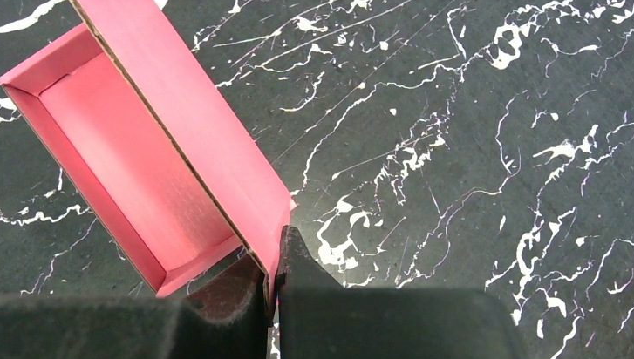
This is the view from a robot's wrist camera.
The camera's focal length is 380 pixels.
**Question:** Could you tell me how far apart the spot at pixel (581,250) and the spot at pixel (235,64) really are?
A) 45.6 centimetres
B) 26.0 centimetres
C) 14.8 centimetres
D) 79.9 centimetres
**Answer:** B

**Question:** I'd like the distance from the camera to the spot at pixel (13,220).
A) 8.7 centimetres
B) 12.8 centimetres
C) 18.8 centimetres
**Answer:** C

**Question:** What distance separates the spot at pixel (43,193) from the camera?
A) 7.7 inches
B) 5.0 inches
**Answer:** A

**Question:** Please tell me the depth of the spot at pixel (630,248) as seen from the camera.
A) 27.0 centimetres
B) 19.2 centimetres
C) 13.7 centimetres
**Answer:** A

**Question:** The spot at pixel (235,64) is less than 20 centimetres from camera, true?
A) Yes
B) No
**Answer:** B

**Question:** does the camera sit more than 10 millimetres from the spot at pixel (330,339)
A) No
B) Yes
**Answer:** B

